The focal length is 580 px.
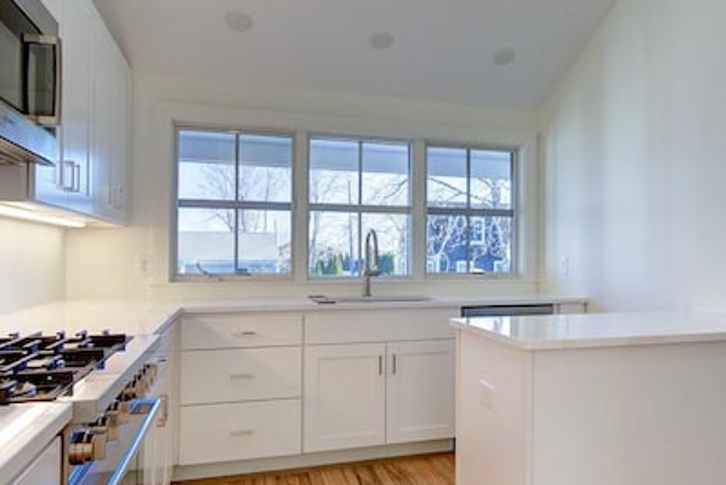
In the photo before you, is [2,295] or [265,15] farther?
[265,15]

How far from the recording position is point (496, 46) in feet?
11.5

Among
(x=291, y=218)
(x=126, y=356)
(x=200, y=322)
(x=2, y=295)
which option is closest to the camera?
(x=126, y=356)

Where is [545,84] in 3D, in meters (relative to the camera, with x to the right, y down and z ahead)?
(1.25, -1.08, 3.81)

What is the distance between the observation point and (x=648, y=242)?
290 centimetres

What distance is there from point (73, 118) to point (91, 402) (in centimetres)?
143

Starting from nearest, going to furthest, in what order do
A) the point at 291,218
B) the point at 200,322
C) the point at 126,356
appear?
the point at 126,356
the point at 200,322
the point at 291,218

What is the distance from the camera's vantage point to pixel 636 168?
3.02 meters

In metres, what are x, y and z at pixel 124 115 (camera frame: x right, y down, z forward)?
(-1.25, -0.68, 3.26)

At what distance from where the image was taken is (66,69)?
2.16 m

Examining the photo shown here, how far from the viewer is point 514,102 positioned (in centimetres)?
397

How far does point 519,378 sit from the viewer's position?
5.81 feet

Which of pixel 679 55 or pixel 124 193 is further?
pixel 124 193

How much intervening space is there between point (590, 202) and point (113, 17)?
9.37ft

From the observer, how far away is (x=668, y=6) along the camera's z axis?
2.76 metres

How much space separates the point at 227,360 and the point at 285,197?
1146 millimetres

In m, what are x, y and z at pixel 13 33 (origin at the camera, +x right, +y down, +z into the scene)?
(-0.81, -0.49, 1.47)

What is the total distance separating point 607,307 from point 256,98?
2.47 meters

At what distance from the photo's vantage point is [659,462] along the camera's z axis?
182 centimetres

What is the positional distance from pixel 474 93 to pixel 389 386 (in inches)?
79.4

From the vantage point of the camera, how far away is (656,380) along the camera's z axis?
1.82 m

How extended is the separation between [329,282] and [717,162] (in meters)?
2.30

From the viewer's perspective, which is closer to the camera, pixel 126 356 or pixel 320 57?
pixel 126 356
